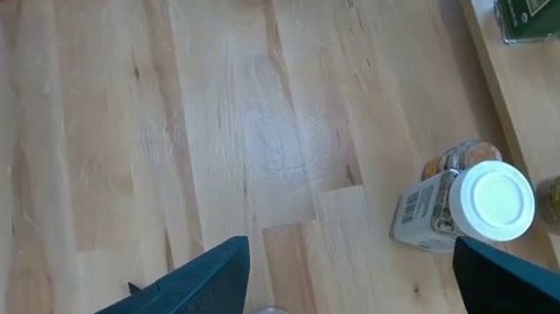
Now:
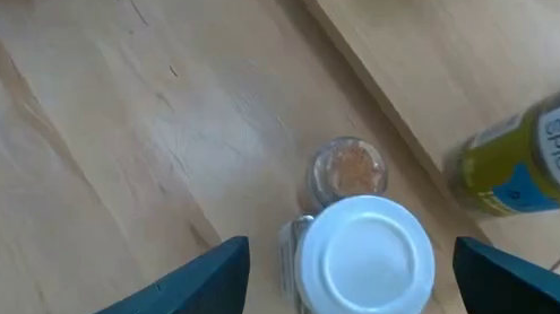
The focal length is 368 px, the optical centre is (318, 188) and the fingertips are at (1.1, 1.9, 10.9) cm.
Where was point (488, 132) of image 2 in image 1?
out of view
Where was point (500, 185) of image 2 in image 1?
out of view
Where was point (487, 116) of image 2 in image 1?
out of view
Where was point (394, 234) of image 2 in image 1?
[514, 186]
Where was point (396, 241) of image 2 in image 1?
[515, 190]
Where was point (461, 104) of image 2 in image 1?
out of view
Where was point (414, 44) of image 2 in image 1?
[544, 103]
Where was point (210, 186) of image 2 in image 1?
[368, 147]
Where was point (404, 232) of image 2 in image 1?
[521, 188]
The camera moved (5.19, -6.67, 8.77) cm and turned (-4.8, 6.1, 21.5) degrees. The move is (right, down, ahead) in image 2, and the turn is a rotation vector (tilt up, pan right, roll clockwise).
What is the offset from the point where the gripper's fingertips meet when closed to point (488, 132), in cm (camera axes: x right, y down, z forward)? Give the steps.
Same point in image 1: out of view, so can't triangulate
Depth: about 16.9 cm
Right of the camera = (x - centre x) * depth / focal length = (488 - 318) * 16.9 / 368 = 7.8 cm
Down from the camera = (y - centre y) * depth / focal length = (132 - 188) * 16.9 / 368 = -2.6 cm
From the fingertips = (right, down, depth) - fingertips = (7.8, -2.6, 16.9) - (1.1, 1.9, 10.9) = (6.7, -4.5, 6.0) cm
Between the fingers? no
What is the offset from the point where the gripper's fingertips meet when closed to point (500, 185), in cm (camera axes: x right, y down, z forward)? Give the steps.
Same point in image 1: out of view, so can't triangulate
Depth: about 15.6 cm
Right of the camera = (x - centre x) * depth / focal length = (500 - 318) * 15.6 / 368 = 7.7 cm
Down from the camera = (y - centre y) * depth / focal length = (185 - 188) * 15.6 / 368 = -0.1 cm
From the fingertips = (right, down, depth) - fingertips = (7.7, -0.1, 15.6) - (1.1, 1.9, 10.9) = (6.6, -2.0, 4.7) cm
Between the fingers? no
